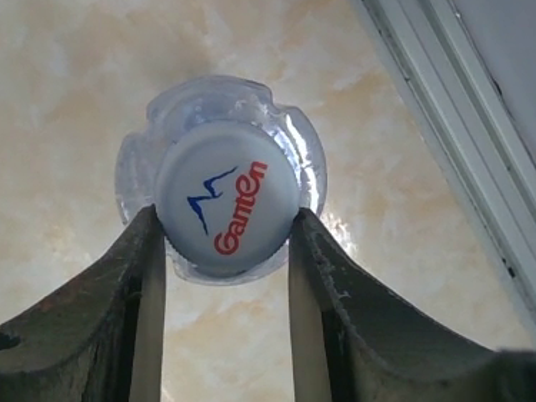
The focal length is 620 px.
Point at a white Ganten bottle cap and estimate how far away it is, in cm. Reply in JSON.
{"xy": [229, 196], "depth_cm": 13.6}
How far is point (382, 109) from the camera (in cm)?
32.6
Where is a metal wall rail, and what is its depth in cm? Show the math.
Position in the image: (413, 27)
Edges: (404, 81), (472, 45)
Size in the image = √((472 − 404)² + (81 − 45)²) = 77 px
Real size ≈ 4.3 cm
Depth = focal length × real size / size in the image = 620 × 4.3 / 77 = 34.6 cm
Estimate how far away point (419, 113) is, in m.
0.33
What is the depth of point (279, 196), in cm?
13.7
